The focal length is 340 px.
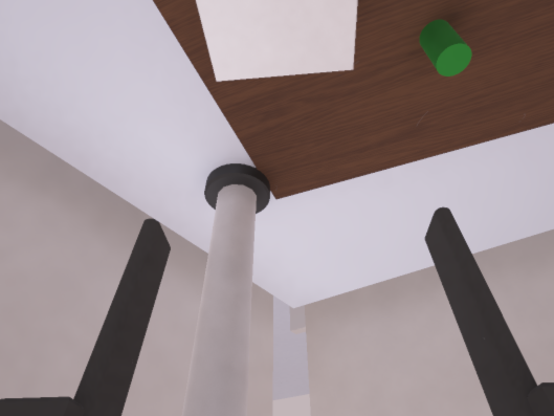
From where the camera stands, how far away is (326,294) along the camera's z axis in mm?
737

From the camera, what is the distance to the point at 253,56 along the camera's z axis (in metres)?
0.248

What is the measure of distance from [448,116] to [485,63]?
67 millimetres

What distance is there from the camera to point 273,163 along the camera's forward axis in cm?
44.7

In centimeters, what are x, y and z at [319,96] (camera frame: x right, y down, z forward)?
(4.8, -12.4, 37.1)

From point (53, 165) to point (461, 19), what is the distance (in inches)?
21.50

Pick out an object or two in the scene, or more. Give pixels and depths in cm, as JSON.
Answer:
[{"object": "box", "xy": [280, 13], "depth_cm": 22.6}, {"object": "cylinder", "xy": [445, 47], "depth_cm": 27.8}]

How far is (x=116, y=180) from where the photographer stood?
473 mm

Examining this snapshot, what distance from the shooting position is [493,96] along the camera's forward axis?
0.369 m

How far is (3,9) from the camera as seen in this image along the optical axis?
0.308 metres

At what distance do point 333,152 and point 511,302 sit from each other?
1.501 feet

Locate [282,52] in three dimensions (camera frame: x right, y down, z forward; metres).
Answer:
(0.004, -0.115, 0.246)

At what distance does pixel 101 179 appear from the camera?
471 millimetres

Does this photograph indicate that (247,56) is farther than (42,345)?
No

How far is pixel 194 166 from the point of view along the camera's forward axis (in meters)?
0.452

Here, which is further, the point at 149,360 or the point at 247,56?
the point at 149,360

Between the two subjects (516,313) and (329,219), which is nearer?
(329,219)

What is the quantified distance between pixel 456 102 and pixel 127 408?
56.1cm
